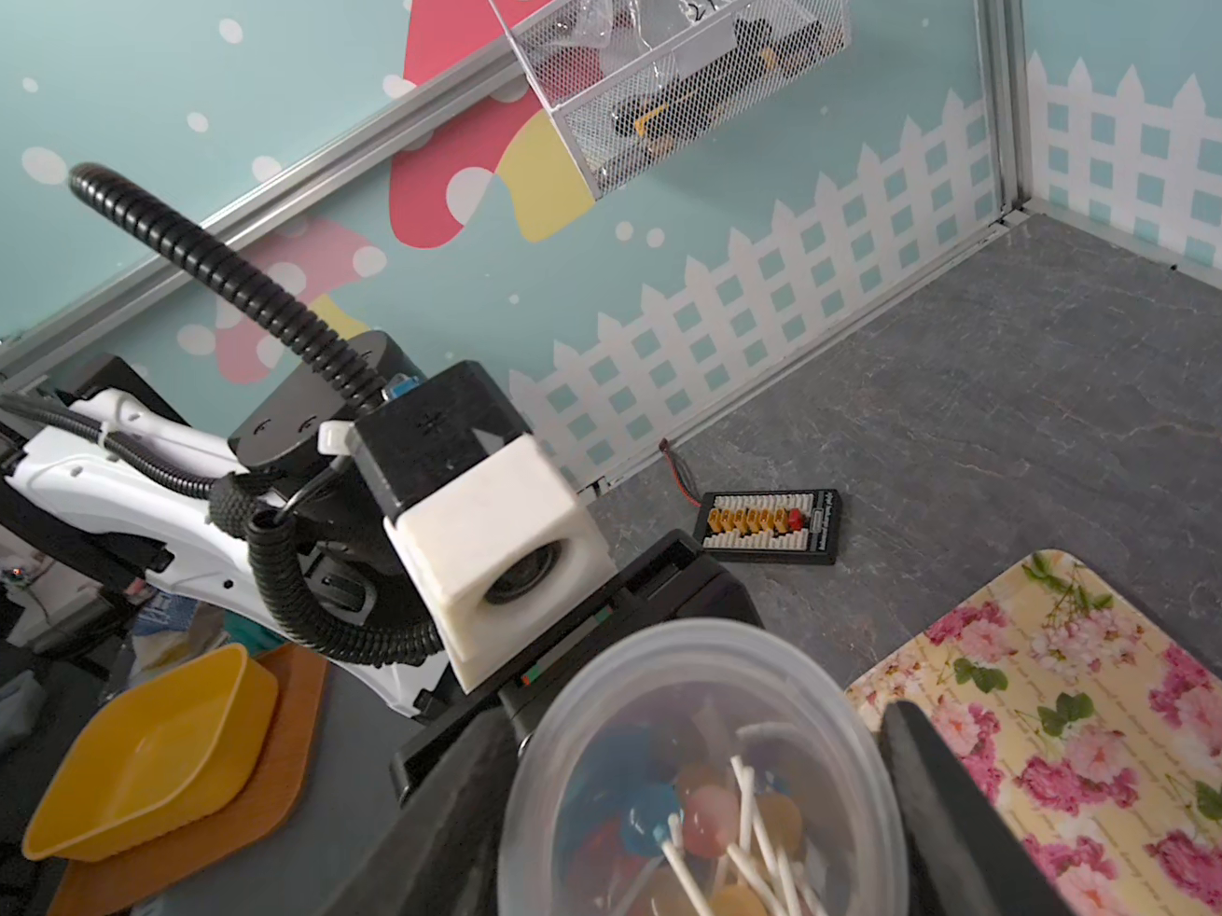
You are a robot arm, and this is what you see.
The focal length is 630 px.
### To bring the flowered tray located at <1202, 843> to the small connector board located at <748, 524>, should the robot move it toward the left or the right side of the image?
Left.

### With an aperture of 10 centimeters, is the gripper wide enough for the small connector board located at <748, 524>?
Yes.

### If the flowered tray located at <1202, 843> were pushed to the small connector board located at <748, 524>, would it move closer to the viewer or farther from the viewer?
Farther.

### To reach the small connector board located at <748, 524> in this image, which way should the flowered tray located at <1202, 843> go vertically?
Up.

